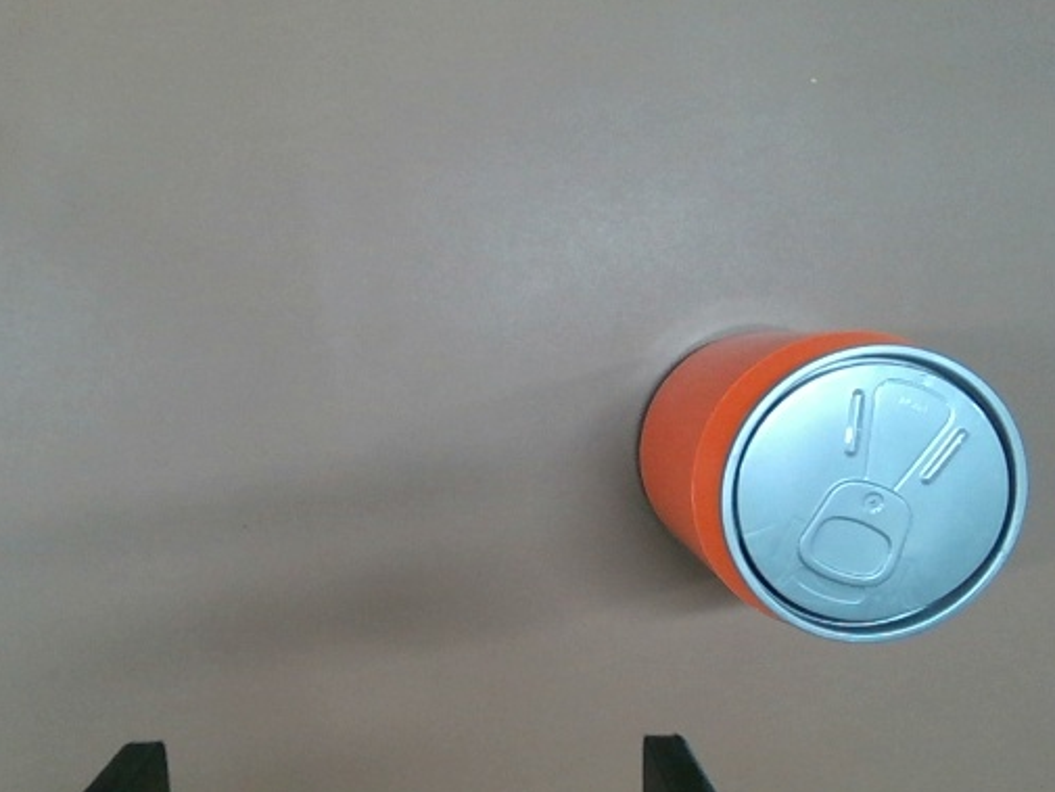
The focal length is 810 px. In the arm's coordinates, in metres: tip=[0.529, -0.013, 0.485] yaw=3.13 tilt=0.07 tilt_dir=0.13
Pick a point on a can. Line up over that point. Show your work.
Can: at (838, 469)
Where the gripper would land: (483, 453)
Gap right in the image ~ 0.200 m
Gap up in the image ~ 0.016 m
Image right, in the arm's axes = (cos(yaw), sin(yaw)) = (cos(3.13), sin(3.13)) = (-1.000, 0.012)
Image up, in the arm's axes = (-sin(yaw), cos(yaw)) = (-0.012, -1.000)
Move = gap right * image right + gap up * image up = 0.200 * (-1.000, 0.012) + 0.016 * (-0.012, -1.000) = (-0.200, -0.014) m
Goal = tip + move = (0.529, -0.013) + (-0.200, -0.014) = (0.329, -0.027) m
Length of the move = sqrt((-0.200)**2 + (-0.014)**2) = 0.200 m
Lined up before the move (within 0.02 m)? 0.200 >= 0.02, so no
